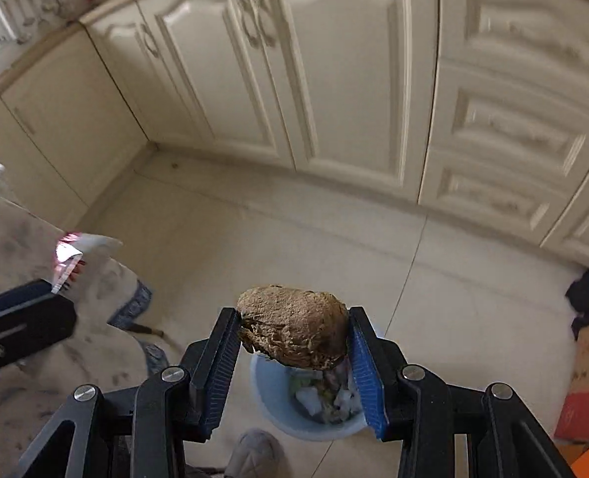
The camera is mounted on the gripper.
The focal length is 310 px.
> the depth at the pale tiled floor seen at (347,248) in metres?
0.896 m.
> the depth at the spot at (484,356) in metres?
0.647 m.
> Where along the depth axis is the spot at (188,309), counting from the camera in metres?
0.876 m.
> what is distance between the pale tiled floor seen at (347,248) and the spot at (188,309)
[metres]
0.512 m.
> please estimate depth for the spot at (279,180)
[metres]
1.083 m.
